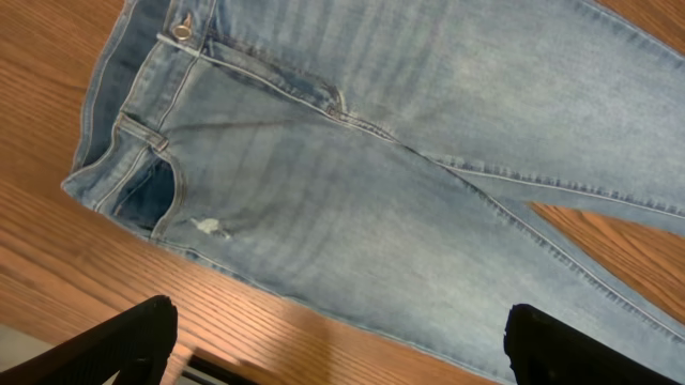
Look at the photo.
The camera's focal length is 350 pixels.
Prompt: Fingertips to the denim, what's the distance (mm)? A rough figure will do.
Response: Distance is 279 mm.

